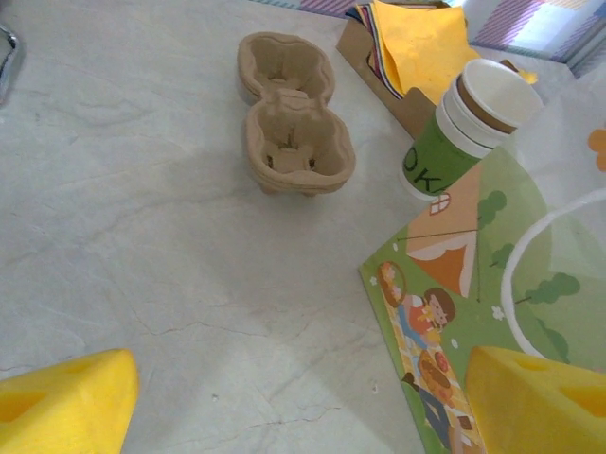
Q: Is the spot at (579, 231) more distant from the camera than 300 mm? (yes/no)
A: No.
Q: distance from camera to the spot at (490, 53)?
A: The camera is separated from the spot at (490, 53) by 706 mm.
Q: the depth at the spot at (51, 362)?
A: The spot at (51, 362) appears at a camera distance of 264 mm.
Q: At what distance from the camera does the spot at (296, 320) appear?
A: Measured from the camera, the spot at (296, 320) is 332 mm away.
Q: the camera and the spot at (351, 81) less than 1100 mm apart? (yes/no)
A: Yes.
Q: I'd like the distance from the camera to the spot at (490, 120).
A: In camera coordinates, the spot at (490, 120) has a depth of 326 mm.
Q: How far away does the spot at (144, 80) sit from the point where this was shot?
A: The distance between the lens and the spot at (144, 80) is 412 mm.
